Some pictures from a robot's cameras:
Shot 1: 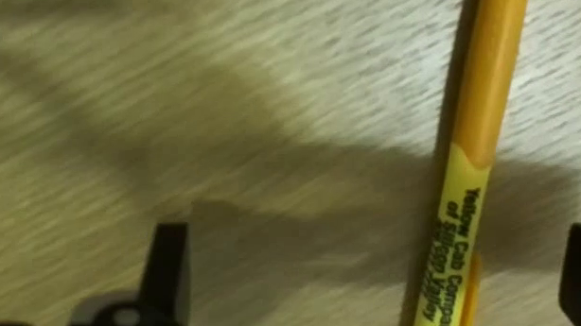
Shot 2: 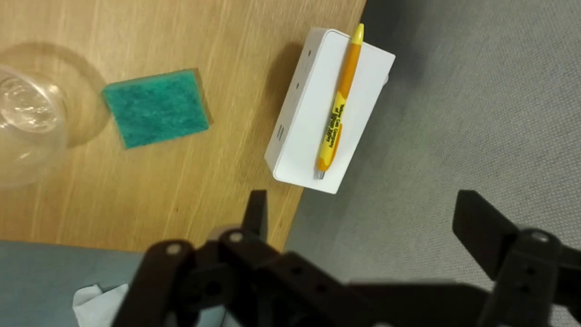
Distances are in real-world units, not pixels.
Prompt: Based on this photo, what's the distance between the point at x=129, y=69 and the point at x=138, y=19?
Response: 46 millimeters

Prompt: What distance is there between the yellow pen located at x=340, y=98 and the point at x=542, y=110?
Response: 155 millimeters

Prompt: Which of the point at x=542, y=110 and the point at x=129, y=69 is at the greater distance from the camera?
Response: the point at x=129, y=69

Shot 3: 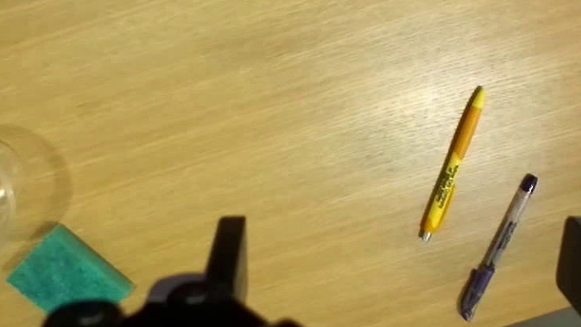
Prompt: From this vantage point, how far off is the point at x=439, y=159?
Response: 490 millimeters

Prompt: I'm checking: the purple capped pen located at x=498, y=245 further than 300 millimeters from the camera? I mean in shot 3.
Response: yes

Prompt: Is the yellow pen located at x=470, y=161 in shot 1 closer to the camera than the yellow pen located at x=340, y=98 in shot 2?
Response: yes

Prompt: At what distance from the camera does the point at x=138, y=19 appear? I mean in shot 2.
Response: 312 millimeters

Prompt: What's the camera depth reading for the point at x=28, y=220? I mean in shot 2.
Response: 355 millimeters

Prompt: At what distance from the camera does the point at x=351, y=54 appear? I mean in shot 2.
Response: 282 millimeters

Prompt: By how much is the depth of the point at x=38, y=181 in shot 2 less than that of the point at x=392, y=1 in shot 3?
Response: 108 millimeters

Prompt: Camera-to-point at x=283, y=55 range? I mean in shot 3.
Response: 456 millimeters

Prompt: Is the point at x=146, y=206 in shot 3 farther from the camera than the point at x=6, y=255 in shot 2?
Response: no

